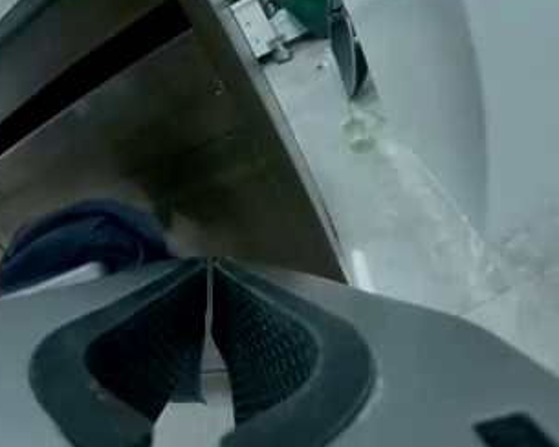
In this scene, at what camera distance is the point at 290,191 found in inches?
8.73

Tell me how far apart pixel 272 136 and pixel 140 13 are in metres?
0.12

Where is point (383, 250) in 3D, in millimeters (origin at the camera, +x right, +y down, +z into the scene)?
(272, 77, 766)

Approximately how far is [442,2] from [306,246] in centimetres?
44.0

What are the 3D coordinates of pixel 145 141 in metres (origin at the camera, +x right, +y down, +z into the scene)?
(-0.098, -0.056, 0.184)

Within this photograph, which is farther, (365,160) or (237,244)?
(365,160)

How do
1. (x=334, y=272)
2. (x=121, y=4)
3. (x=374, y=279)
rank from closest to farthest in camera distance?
(x=121, y=4)
(x=334, y=272)
(x=374, y=279)

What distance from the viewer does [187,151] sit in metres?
0.19

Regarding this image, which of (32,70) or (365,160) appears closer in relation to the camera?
(32,70)

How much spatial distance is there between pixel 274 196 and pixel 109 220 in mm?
125

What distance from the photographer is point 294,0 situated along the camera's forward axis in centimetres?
225.4

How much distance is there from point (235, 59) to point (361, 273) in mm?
679

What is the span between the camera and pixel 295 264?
0.926 ft

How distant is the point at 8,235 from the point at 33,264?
0.22 meters

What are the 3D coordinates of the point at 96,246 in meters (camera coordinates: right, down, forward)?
(-0.104, 0.020, 0.145)

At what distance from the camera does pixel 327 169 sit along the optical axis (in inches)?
42.74

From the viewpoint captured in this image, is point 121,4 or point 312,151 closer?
point 121,4

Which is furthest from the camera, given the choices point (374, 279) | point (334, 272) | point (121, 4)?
point (374, 279)

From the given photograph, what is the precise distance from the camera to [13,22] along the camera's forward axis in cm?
10.1

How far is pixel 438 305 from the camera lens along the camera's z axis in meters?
0.62

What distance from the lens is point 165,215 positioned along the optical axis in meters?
0.23

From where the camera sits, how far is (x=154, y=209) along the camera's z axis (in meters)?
0.23

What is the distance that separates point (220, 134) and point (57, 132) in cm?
13.8
